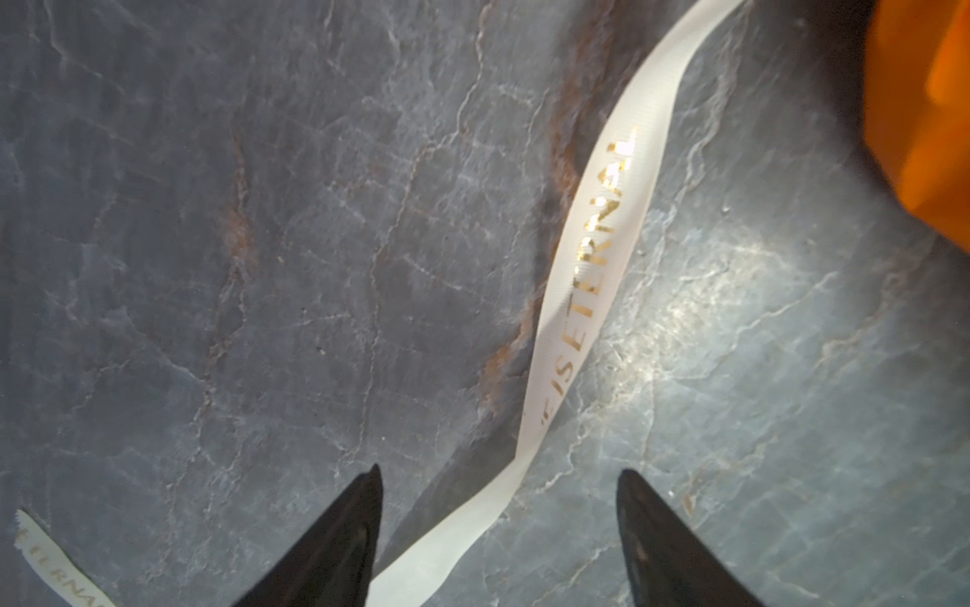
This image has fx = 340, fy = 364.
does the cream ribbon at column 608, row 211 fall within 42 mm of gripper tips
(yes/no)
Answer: no
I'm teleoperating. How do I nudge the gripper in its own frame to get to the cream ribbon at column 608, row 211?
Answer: right 37 mm, up 63 mm and forward 41 mm
